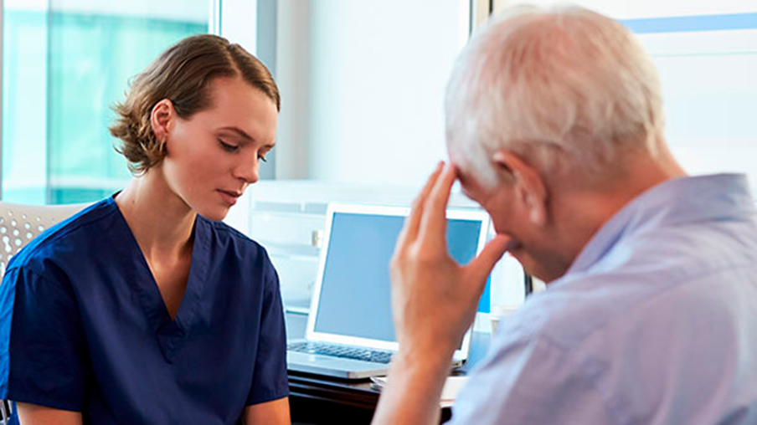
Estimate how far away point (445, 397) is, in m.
2.502
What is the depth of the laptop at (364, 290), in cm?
282.9
